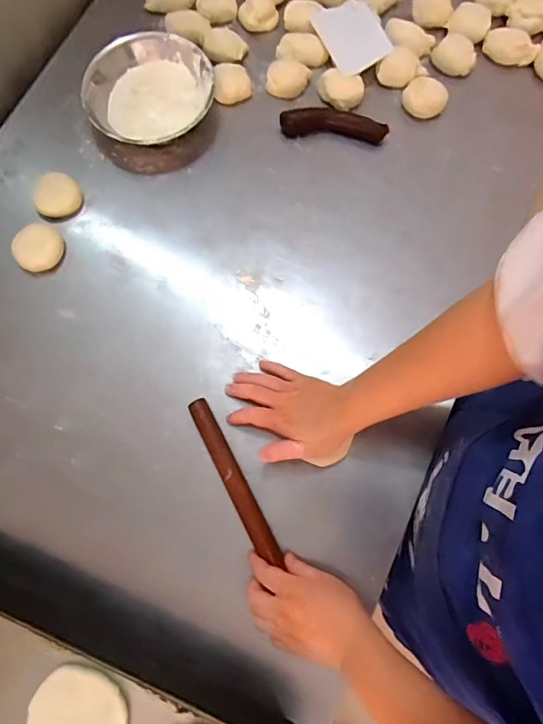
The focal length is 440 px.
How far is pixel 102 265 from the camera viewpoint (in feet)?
2.063

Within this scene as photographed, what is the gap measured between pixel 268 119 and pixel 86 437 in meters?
0.537

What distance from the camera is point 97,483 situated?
1.871 ft

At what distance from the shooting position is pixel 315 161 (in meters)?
0.660

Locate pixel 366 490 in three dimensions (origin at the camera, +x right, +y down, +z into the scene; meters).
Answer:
(0.122, 0.165, 0.569)

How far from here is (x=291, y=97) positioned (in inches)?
27.01

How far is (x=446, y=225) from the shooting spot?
0.650 metres

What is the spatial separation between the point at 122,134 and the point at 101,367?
347 millimetres

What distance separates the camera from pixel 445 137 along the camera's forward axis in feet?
2.225

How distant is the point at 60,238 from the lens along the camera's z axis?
0.632m

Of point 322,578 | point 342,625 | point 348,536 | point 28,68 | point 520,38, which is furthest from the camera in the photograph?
point 28,68

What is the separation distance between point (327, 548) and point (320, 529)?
23 millimetres

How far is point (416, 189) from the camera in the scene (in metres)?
0.666

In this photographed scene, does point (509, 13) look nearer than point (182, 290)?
No

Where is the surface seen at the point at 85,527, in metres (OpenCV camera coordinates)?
(-0.236, 0.209, 0.563)

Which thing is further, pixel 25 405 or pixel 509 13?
pixel 509 13

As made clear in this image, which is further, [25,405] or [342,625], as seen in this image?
[25,405]

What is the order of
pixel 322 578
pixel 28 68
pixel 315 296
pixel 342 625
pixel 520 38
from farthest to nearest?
pixel 28 68 > pixel 520 38 > pixel 315 296 > pixel 322 578 > pixel 342 625

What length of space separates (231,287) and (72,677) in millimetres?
486

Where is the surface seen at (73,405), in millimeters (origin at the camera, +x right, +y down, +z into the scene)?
(-260, 58, 584)

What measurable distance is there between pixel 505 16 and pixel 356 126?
1.031 feet

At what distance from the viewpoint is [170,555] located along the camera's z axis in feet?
1.832

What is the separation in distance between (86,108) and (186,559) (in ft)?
2.096
